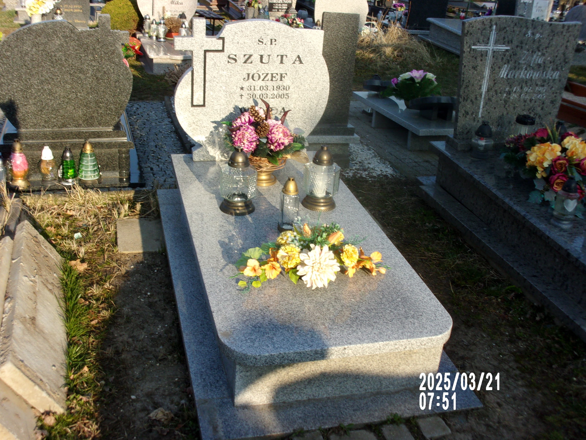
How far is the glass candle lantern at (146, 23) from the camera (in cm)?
820.6
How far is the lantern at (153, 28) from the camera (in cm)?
724.0
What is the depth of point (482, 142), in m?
3.971
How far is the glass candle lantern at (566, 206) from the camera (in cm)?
322.6
